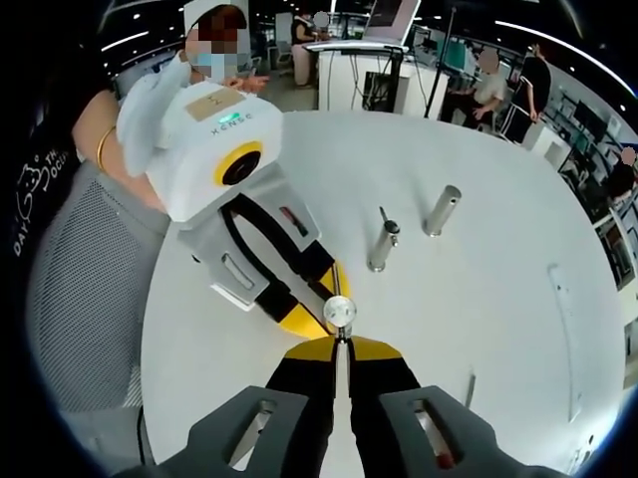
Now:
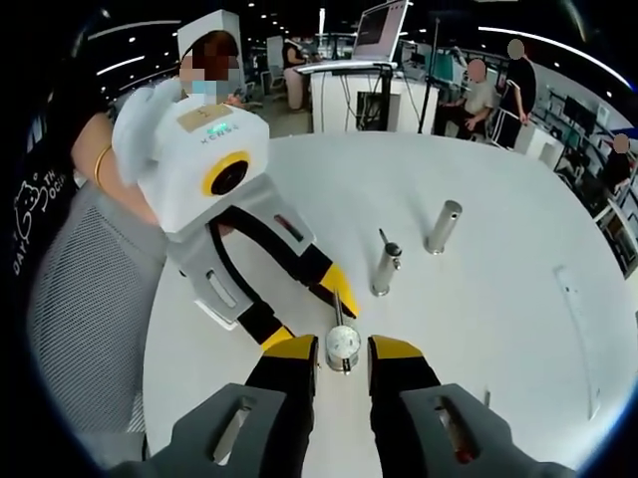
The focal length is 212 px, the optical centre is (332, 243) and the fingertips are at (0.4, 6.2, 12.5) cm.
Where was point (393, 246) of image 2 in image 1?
[392, 224]
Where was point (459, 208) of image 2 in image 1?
[458, 194]
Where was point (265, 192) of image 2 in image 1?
[275, 182]
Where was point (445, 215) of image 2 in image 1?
[444, 199]
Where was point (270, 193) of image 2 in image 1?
[280, 183]
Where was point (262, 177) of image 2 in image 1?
[273, 165]
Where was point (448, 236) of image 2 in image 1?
[446, 220]
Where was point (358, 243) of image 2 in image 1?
[358, 219]
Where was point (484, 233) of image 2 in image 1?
[482, 221]
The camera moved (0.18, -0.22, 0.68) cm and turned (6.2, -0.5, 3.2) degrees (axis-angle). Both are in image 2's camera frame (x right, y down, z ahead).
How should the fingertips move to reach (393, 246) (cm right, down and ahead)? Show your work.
In image 1: (392, 224)
Lens distortion: small
Without the rotation = (392, 224) rotated by (-6.2, 0.5, -3.2) degrees = (393, 244)
Disparity in y = 244 - 246 = -2 px, too small to triangulate
Depth by eye ≈ 15.2 cm
Right of the camera = (x - centre x) * depth / focal length = (393 - 332) * 15.2 / 212 = 4.4 cm
Down from the camera = (y - centre y) * depth / focal length = (246 - 243) * 15.2 / 212 = 0.2 cm
From the fingertips = (right, down, depth) - fingertips = (4.4, 0.2, 15.2) - (0.4, 6.2, 12.5) = (4.0, -6.0, 2.7) cm
Between the fingers? no
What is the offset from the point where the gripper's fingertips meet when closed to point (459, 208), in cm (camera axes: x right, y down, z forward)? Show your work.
In image 1: (458, 194)
Lens distortion: too large to triangulate
Depth by eye ≈ 18.0 cm
Right of the camera ≈ 12.5 cm
Down from the camera ≈ -3.5 cm
From the fingertips = (right, down, depth) - fingertips = (12.5, -3.5, 18.0) - (0.4, 6.2, 12.5) = (12.1, -9.7, 5.5) cm
Between the fingers? no
